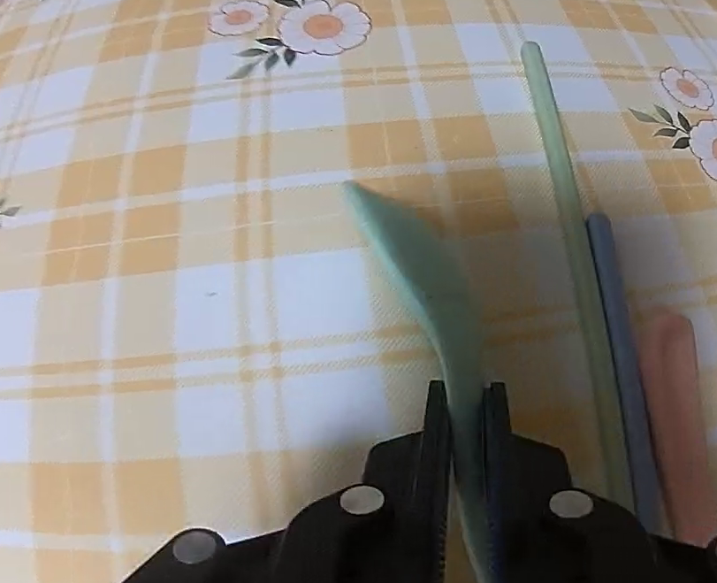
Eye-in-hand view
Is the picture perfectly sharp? No, the picture looks somewhat soft and slightly blurry.
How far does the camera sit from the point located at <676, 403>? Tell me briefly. 0.133 m from the camera.
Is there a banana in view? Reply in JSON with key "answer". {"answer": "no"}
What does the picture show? A black gripper holds a green utensil above a checked, flowered cloth, with green, blue and pink items lying to the right.
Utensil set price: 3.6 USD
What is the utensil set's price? 3.6 USD
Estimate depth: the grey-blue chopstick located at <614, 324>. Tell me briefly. Close to 0.145 m.
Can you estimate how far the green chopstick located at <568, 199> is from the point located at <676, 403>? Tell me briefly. 0.074 m or so.
